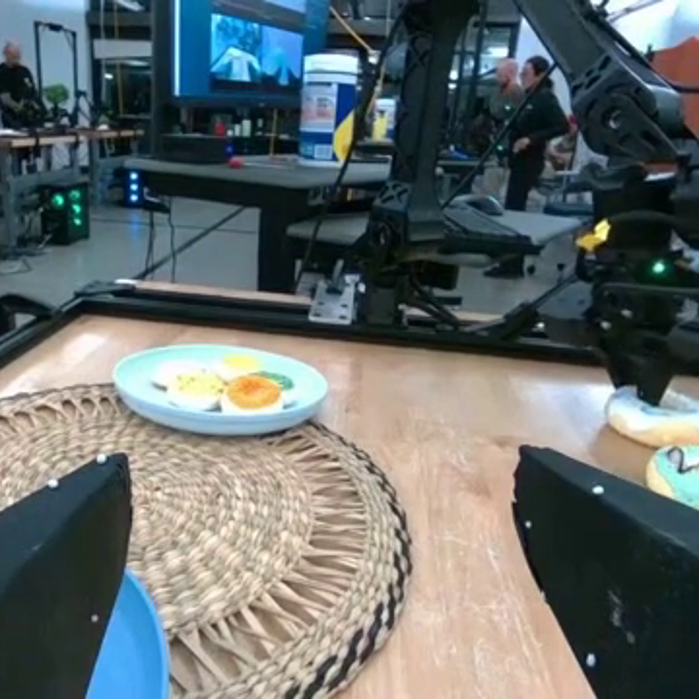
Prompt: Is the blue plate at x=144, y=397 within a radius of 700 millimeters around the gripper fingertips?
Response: Yes

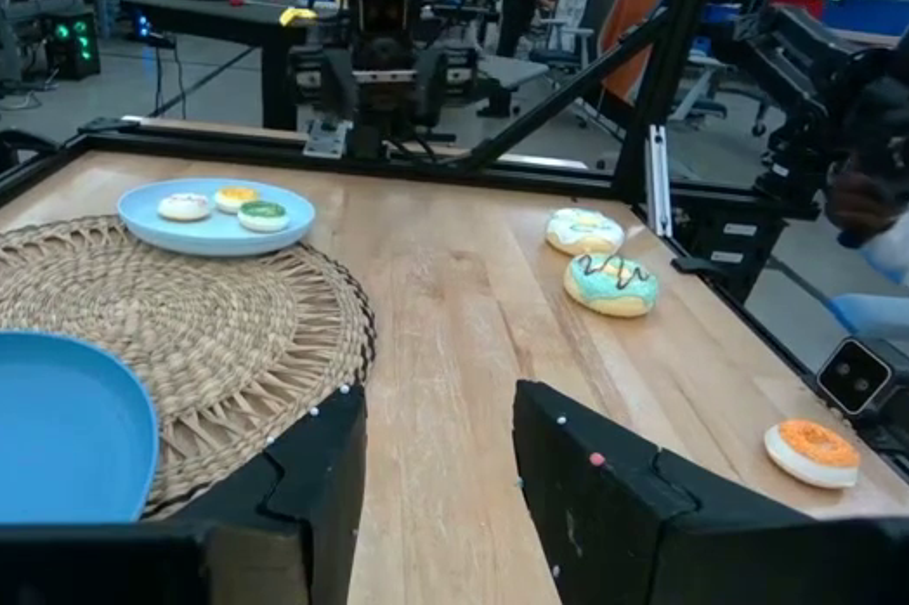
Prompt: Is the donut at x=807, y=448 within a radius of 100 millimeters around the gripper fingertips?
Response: No

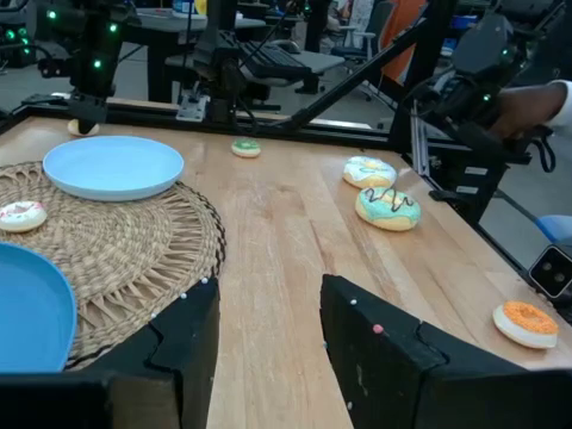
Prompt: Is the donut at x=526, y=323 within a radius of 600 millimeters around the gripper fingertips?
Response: Yes

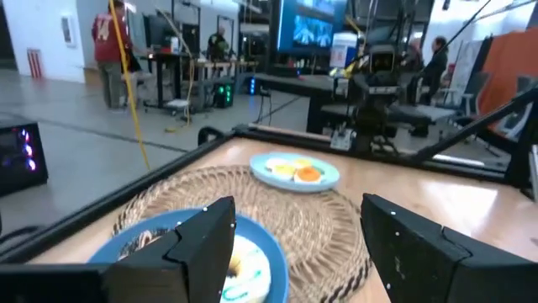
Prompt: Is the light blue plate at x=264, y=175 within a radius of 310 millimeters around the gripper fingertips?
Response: No

